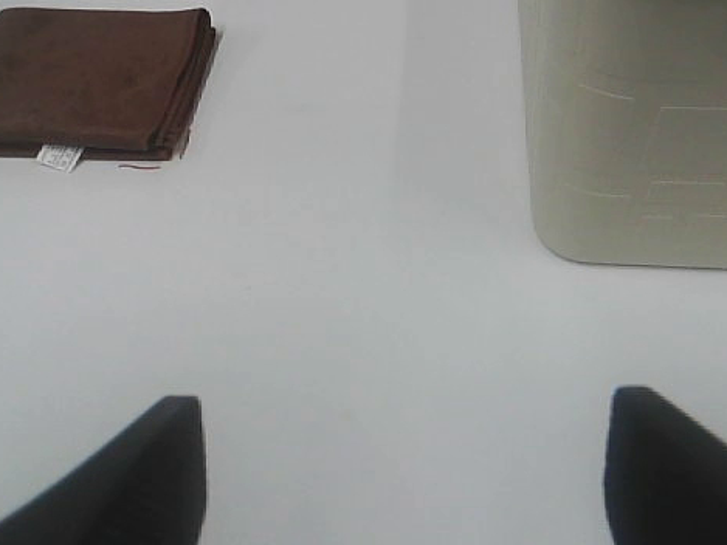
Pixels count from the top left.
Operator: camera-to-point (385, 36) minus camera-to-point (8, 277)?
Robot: 5.2 inches
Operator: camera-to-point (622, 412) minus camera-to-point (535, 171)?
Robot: -13.1 inches
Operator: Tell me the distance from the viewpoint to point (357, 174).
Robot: 19.9 inches
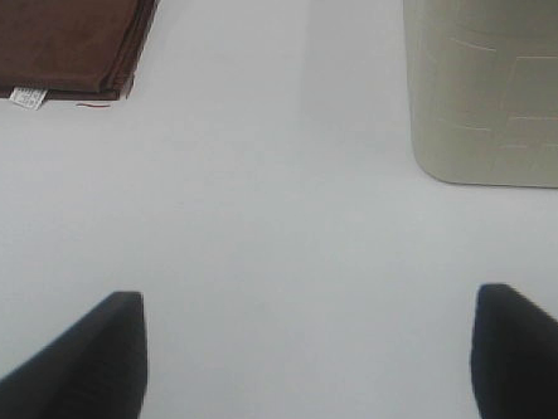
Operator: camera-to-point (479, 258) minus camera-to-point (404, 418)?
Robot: 2.3 inches
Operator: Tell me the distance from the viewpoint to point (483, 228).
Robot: 16.9 inches
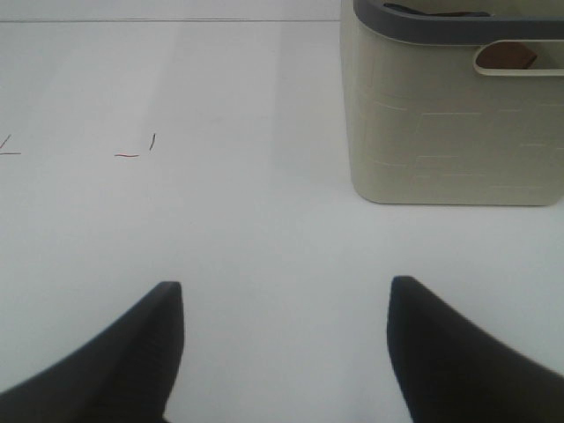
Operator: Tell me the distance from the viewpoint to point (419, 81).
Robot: 13.1 inches
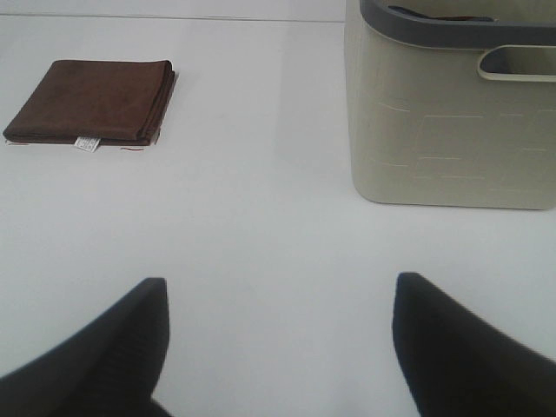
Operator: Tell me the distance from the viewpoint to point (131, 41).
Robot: 26.0 inches
